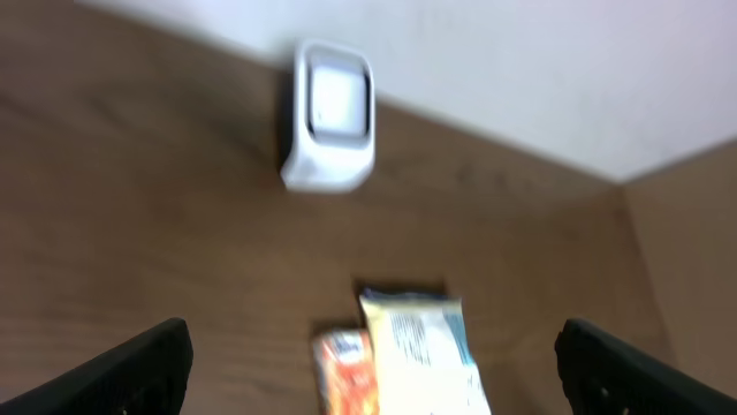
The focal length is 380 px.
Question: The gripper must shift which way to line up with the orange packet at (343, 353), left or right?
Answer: Left, judging by the image.

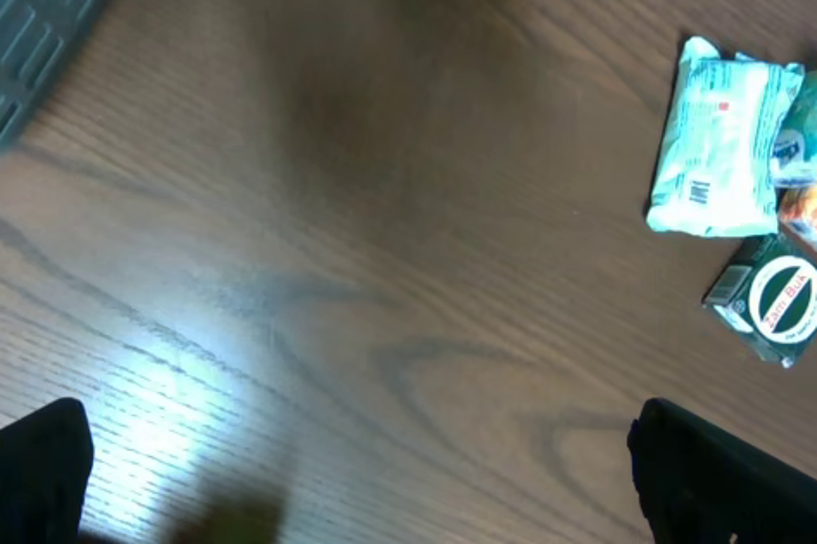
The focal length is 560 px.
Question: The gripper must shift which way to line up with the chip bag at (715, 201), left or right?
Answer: Right, judging by the image.

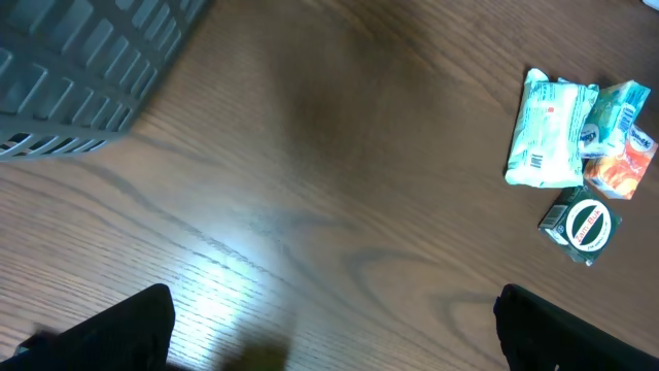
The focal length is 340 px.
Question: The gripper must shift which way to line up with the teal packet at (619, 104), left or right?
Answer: Right, judging by the image.

